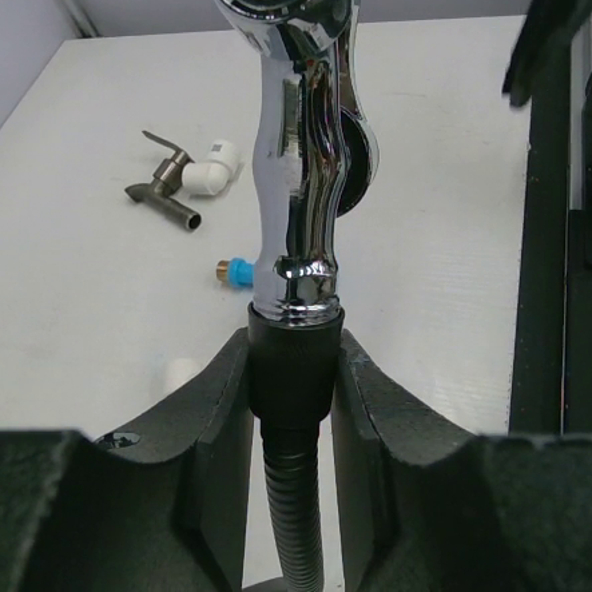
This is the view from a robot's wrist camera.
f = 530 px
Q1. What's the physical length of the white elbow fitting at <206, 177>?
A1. 6.9 cm

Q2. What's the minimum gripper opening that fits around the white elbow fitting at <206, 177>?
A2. 3.5 cm

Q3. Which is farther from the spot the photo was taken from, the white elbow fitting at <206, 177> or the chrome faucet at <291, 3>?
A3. the white elbow fitting

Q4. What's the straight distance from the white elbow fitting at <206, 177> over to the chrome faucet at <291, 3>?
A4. 47.7 cm

